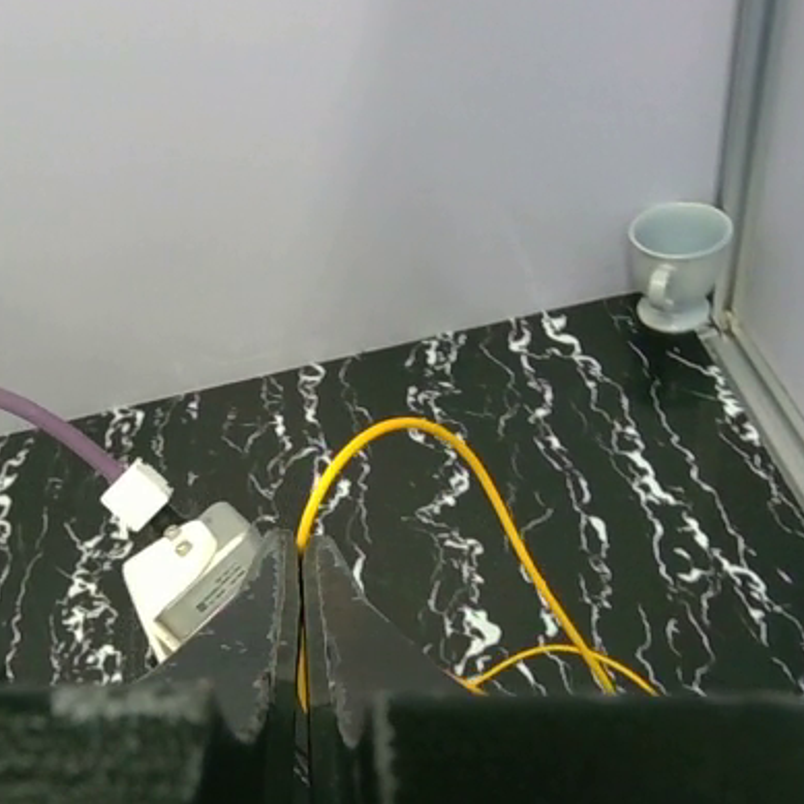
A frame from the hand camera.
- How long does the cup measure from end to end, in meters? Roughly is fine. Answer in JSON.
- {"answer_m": 0.12}
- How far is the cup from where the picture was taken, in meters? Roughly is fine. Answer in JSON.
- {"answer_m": 0.74}
